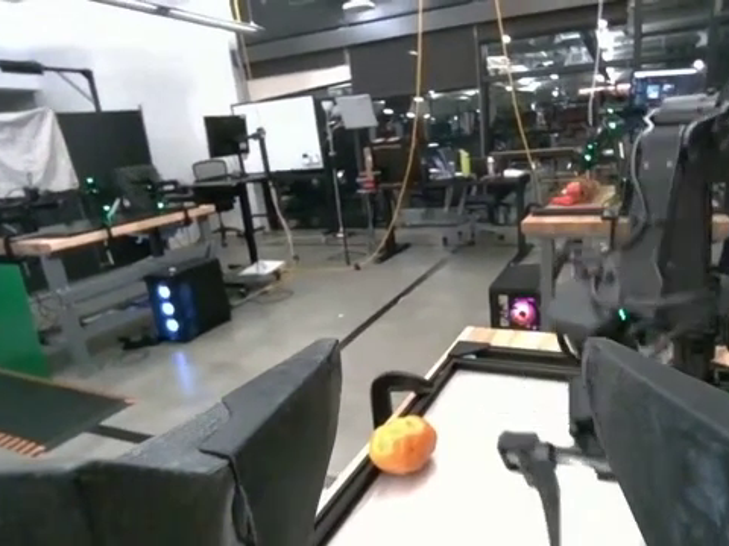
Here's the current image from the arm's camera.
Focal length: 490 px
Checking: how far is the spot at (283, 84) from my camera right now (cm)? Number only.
559.6
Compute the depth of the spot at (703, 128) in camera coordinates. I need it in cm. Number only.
46.9
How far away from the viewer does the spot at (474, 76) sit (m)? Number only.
4.655
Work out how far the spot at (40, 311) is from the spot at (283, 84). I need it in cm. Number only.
343.9
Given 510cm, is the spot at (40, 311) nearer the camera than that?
Yes.
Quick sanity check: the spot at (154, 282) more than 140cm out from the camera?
Yes.
